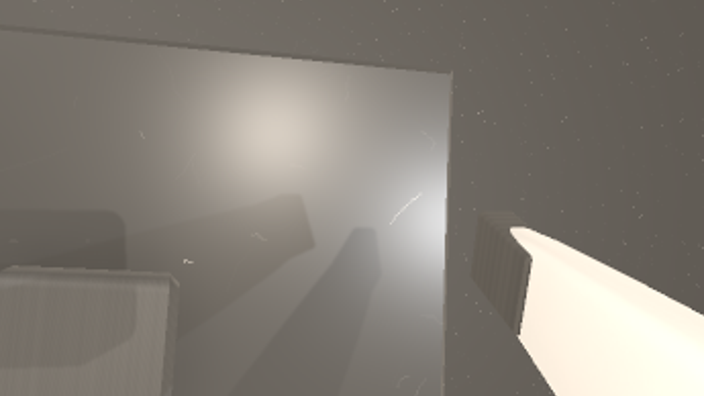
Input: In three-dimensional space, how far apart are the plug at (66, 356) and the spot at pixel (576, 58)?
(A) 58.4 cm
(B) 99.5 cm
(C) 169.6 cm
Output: B
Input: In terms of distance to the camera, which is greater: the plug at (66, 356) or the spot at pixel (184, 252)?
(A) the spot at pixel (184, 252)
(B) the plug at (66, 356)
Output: A
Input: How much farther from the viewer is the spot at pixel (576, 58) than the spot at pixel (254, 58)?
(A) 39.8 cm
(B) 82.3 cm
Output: B
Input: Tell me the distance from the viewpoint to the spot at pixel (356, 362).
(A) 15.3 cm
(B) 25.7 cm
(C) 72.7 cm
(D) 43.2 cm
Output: A
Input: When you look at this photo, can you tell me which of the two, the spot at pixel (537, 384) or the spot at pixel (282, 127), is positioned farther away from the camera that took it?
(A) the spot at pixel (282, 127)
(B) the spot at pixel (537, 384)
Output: B
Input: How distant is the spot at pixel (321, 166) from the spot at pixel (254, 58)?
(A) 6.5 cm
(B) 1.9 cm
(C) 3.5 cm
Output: C
